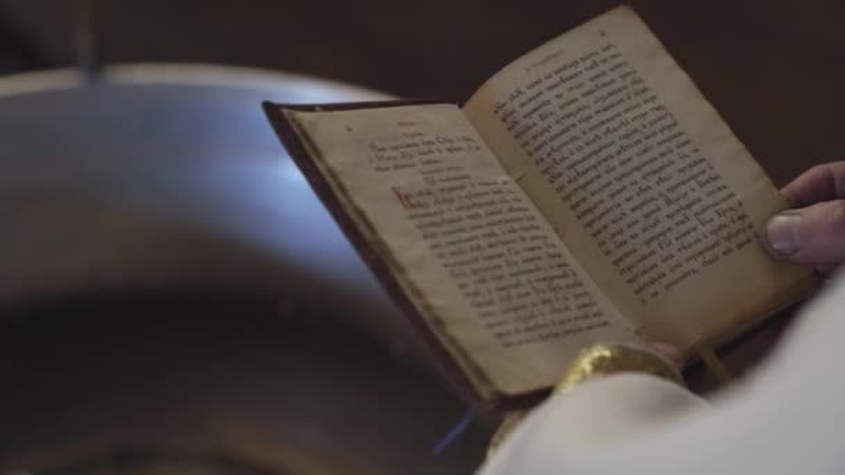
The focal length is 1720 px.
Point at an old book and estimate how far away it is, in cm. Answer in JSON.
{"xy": [552, 207], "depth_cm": 75.6}
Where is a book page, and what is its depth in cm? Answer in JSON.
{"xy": [640, 179], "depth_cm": 76.8}
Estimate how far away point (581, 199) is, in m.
0.759
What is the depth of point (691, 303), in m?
0.742
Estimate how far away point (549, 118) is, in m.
0.774
